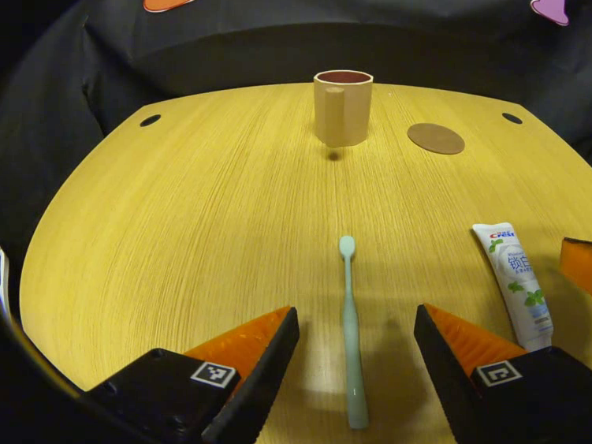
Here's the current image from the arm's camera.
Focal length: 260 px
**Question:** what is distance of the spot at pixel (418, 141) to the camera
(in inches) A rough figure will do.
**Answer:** Looks like 11 inches.

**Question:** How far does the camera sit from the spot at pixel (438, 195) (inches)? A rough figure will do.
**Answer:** Looks like 9 inches.

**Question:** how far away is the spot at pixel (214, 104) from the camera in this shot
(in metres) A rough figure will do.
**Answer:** Close to 0.46 metres.

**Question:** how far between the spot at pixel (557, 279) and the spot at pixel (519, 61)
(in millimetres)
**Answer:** My estimate is 621 millimetres.

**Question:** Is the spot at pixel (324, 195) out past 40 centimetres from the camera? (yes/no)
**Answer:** no

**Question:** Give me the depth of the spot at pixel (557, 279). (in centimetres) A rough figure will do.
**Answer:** The camera is 13 centimetres from the spot at pixel (557, 279).

